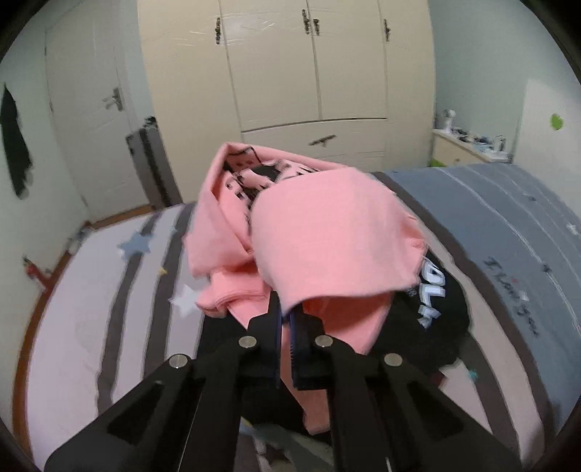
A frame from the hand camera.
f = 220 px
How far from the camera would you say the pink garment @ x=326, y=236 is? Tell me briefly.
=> The depth of the pink garment @ x=326, y=236 is 13.1 centimetres.
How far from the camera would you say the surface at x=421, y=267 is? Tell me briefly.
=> The depth of the surface at x=421, y=267 is 20.5 centimetres.
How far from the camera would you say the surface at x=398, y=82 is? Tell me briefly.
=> The depth of the surface at x=398, y=82 is 87.9 centimetres.
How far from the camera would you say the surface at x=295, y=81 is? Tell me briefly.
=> The depth of the surface at x=295, y=81 is 84.8 centimetres.
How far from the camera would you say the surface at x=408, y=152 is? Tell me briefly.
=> The depth of the surface at x=408, y=152 is 116.3 centimetres.
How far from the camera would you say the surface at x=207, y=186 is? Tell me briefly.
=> The depth of the surface at x=207, y=186 is 20.2 centimetres.
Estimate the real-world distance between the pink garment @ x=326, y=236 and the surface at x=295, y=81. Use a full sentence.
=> Between the pink garment @ x=326, y=236 and the surface at x=295, y=81, the distance is 101.6 centimetres.
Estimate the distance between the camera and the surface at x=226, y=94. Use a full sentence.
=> Along the camera's viewing axis, the surface at x=226, y=94 is 83.6 centimetres out.
